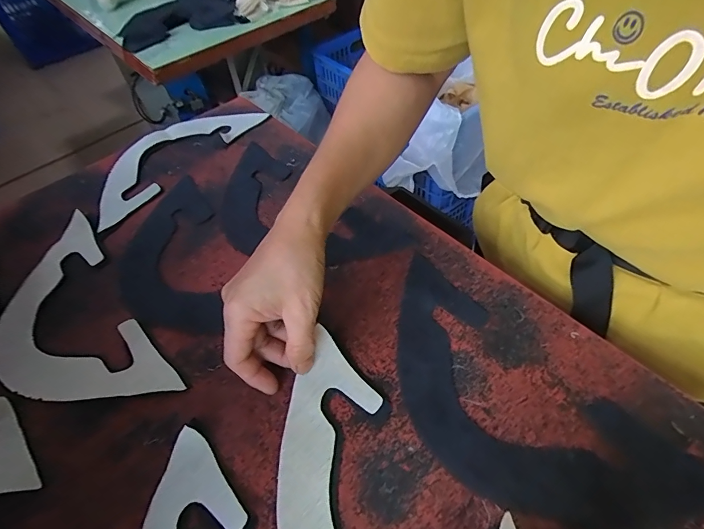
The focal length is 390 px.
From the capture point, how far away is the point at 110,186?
482 millimetres

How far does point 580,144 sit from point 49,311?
1.507ft

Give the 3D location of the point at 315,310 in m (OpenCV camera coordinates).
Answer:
(-0.026, 0.033, 0.282)

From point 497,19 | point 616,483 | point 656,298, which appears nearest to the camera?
point 497,19

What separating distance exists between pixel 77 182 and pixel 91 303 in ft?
0.668

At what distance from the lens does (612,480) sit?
0.836ft

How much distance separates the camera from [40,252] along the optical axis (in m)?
0.432

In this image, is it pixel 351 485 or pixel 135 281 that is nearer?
pixel 351 485

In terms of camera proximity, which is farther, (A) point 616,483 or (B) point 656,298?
(B) point 656,298

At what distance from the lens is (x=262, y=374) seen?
302 millimetres

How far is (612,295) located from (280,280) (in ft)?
0.907

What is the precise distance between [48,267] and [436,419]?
1.336ft

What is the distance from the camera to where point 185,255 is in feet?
1.346

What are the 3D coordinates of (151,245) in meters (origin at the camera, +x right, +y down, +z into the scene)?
(-0.214, -0.020, 0.420)

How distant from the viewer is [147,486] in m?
0.275

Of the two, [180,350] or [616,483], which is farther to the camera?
[180,350]

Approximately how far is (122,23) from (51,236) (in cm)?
76.2

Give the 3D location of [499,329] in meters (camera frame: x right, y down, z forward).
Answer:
(0.123, 0.054, 0.327)

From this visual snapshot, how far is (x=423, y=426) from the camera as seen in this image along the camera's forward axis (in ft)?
0.937

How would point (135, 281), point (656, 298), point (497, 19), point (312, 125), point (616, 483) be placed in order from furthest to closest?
point (312, 125), point (135, 281), point (656, 298), point (616, 483), point (497, 19)

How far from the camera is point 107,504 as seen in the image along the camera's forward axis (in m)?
0.272

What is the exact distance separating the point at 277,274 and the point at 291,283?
0.011 m

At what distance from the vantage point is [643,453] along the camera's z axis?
0.264m
